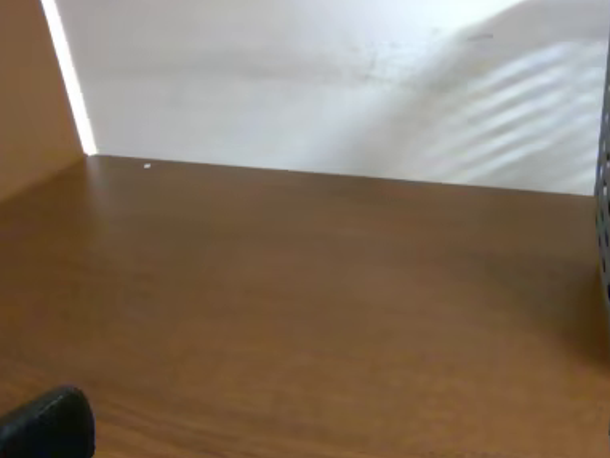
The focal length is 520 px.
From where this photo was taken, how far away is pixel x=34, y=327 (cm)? Close to 42.7 cm.
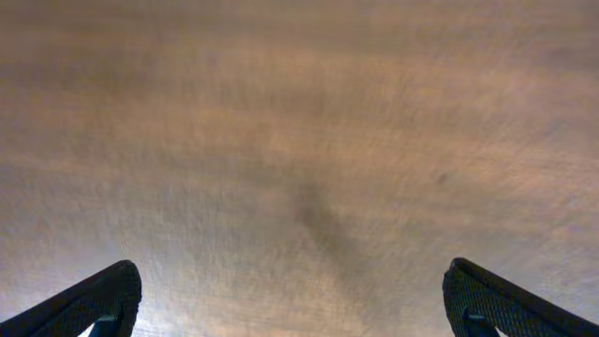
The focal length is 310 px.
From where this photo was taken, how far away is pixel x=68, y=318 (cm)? Close to 6.4 cm.
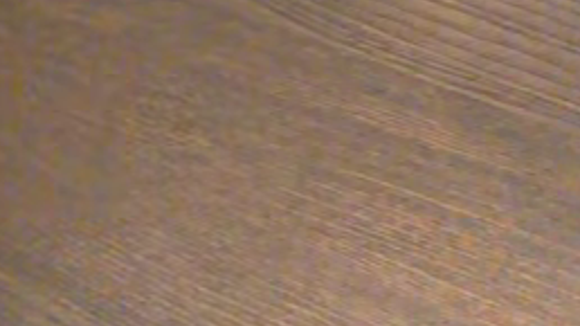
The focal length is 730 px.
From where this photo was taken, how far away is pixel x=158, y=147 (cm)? Close to 27.7 cm.
